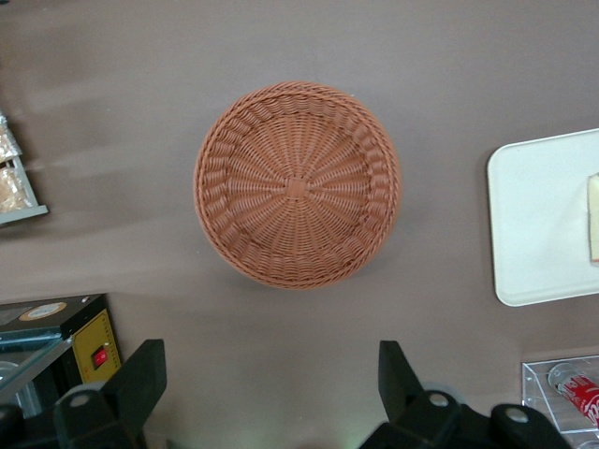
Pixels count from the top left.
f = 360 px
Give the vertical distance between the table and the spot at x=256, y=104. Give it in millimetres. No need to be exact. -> 50 mm.
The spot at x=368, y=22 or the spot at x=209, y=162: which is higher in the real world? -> The spot at x=209, y=162.
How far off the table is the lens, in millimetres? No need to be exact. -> 568 mm.
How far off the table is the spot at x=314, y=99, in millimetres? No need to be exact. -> 48 mm.
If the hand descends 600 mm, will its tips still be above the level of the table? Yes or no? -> No.
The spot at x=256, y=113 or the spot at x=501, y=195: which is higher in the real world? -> The spot at x=256, y=113.
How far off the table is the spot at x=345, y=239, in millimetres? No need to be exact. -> 20 mm.
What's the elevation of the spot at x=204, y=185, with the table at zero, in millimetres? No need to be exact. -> 47 mm.
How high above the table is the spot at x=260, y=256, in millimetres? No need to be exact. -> 23 mm.
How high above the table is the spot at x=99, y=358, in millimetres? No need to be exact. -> 65 mm.
